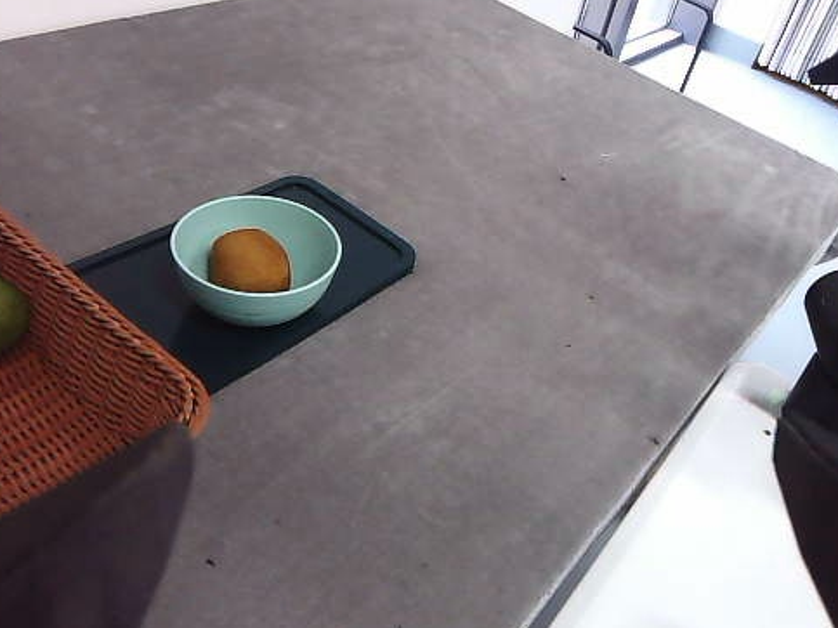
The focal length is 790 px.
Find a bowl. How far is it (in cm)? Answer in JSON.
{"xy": [306, 233], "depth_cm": 63.0}
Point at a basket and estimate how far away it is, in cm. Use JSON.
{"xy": [85, 384], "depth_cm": 49.3}
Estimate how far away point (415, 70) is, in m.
1.000
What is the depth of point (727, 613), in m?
0.491
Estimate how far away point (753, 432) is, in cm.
62.0
